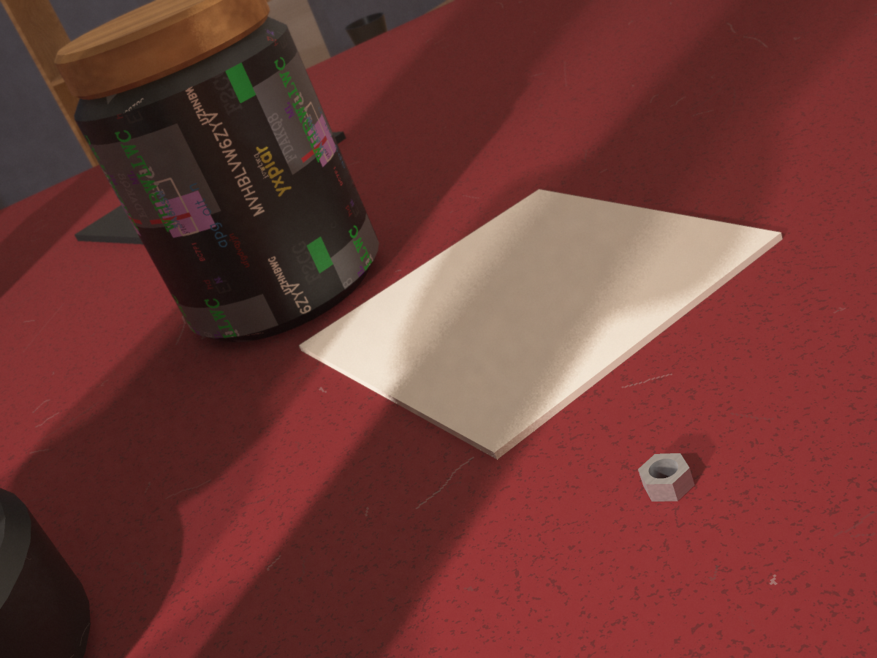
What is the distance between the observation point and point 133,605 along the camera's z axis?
0.243 metres

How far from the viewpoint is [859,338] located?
233 millimetres

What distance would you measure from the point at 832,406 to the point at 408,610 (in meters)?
0.101

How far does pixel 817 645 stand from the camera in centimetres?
16.7

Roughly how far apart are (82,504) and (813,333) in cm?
20.9

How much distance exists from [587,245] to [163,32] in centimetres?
14.4

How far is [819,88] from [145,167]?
238 mm

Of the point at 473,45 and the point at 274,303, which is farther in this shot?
the point at 473,45

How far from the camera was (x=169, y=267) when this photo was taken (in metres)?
0.338

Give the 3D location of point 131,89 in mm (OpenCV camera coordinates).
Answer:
(-94, -73, 304)

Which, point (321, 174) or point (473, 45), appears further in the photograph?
point (473, 45)

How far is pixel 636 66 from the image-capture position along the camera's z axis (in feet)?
1.500

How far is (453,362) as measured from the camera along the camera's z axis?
0.284 meters

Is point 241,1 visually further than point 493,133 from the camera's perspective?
No

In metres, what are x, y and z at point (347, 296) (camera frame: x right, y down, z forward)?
(-0.032, -0.012, 0.353)

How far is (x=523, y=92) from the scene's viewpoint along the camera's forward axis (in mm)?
483

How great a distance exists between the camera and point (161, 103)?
0.987 ft
